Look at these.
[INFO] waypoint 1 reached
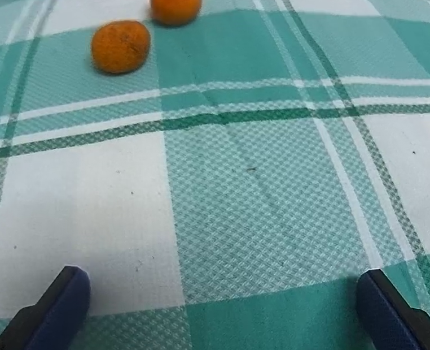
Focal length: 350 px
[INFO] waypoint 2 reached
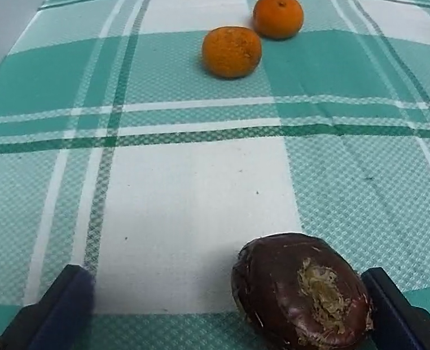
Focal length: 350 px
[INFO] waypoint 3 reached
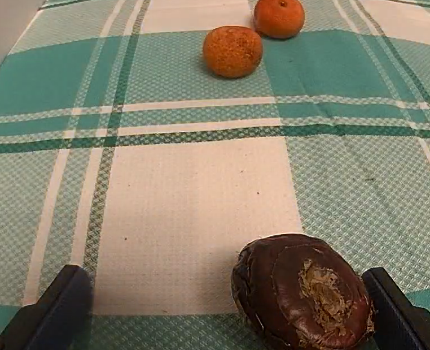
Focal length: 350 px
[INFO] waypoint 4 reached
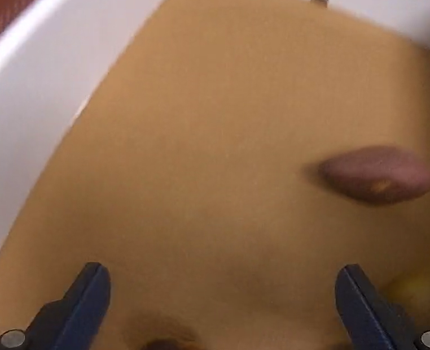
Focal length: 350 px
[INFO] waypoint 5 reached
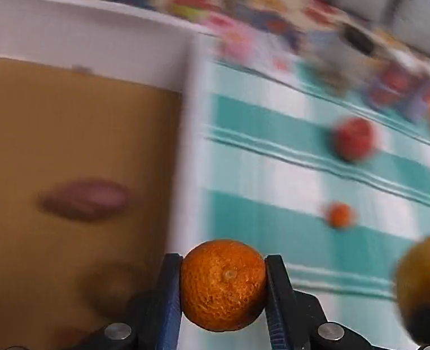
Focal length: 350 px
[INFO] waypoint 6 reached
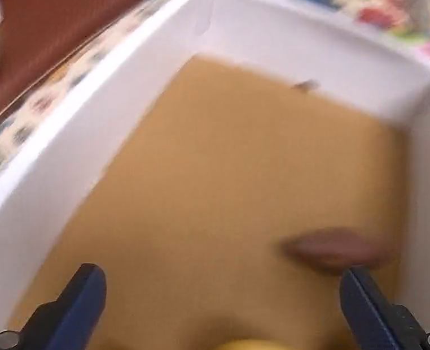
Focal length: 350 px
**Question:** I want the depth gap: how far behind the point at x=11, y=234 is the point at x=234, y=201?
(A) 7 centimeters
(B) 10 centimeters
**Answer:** B

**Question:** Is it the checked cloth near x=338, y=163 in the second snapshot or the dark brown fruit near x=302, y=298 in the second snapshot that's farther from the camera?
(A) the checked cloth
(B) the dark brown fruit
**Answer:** A

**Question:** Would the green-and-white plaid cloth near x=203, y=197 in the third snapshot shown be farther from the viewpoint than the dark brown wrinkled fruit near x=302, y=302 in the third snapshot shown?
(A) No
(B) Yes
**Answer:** B

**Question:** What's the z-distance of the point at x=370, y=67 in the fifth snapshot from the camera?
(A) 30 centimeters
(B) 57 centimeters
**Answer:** B

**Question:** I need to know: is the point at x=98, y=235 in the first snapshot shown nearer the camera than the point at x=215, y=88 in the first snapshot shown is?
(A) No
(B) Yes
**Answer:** B

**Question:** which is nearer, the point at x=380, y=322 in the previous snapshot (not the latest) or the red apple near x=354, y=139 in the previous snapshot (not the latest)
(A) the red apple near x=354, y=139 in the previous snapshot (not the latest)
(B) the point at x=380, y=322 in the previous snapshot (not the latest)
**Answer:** B

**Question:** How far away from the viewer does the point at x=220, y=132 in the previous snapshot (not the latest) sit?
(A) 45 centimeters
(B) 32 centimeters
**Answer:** A

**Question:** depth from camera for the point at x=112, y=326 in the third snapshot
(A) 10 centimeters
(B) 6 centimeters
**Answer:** A

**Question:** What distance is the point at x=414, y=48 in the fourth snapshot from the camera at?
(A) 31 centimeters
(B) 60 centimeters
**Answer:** A

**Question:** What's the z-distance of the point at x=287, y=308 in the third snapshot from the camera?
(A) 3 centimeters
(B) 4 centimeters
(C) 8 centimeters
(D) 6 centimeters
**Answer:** C

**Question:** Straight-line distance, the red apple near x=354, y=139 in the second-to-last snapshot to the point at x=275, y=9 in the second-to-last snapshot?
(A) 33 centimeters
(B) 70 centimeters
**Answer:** B

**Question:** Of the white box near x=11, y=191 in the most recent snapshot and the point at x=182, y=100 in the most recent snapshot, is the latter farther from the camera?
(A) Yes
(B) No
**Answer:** A

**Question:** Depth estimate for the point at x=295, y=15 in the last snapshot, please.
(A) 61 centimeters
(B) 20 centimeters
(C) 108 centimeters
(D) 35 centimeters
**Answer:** D

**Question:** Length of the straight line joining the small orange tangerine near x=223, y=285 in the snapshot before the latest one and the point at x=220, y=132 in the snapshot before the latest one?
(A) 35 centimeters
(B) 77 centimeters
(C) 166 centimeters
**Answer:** A

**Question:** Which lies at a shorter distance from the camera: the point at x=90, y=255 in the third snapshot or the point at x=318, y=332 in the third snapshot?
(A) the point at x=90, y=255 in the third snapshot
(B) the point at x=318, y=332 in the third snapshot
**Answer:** B

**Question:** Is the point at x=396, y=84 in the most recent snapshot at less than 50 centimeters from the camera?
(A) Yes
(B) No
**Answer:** A

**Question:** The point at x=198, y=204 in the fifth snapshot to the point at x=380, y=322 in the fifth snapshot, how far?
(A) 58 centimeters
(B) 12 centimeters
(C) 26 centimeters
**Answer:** C

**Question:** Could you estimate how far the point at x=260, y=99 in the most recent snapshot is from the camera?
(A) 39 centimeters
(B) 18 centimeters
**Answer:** A

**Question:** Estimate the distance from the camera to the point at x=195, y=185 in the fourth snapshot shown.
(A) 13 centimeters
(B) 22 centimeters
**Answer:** B

